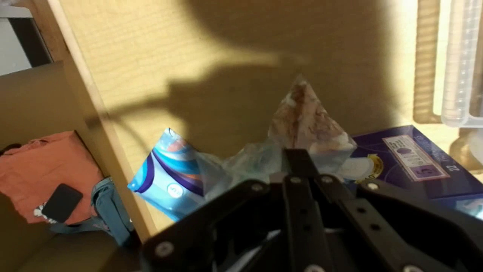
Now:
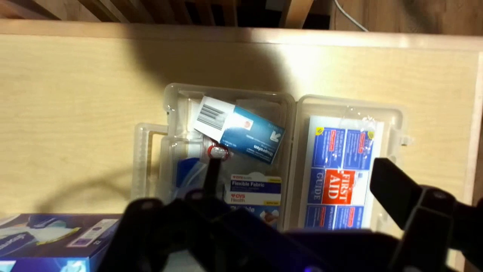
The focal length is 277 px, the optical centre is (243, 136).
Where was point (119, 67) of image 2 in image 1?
out of view
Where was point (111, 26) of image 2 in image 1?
out of view
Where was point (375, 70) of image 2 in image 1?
out of view
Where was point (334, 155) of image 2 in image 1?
out of view
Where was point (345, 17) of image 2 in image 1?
out of view
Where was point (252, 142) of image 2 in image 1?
out of view
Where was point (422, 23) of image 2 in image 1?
out of view
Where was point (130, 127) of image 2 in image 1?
out of view
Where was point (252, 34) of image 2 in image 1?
out of view
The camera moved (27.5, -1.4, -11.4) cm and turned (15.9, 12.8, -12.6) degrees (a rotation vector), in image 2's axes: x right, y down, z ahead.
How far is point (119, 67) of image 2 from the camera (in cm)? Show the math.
Match in image 1: out of view, so can't triangulate
Estimated depth ≈ 41.8 cm
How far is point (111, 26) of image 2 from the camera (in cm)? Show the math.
Match in image 1: out of view, so can't triangulate
Estimated depth ≈ 41.4 cm
